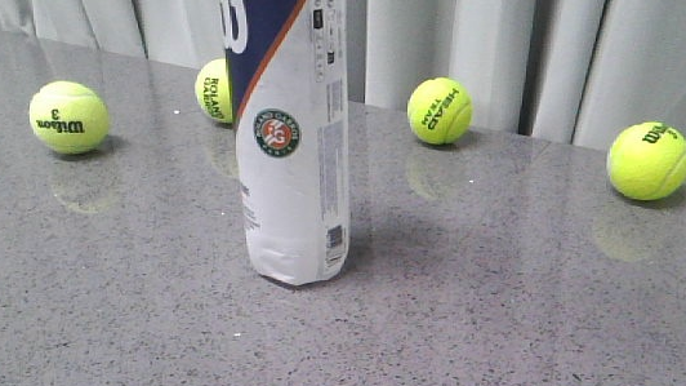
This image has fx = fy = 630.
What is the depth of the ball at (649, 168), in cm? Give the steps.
True size ≈ 6.5 cm
Edges: (641, 124), (655, 199)
Apparent size = √((655 − 641)² + (199 − 124)²) = 76 px
Distance = focal length × true size ÷ apparent size = 630 × 6.5 ÷ 76 = 53.9 cm
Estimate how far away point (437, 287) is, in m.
0.455
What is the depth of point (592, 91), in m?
0.650
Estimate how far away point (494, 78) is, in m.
0.684
